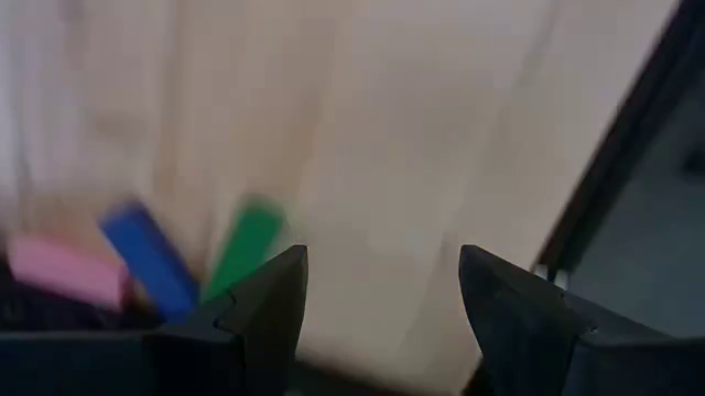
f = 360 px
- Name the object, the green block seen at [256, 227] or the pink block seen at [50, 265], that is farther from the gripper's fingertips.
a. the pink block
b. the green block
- a.
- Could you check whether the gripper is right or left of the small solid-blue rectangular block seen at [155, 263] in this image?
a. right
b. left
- a.
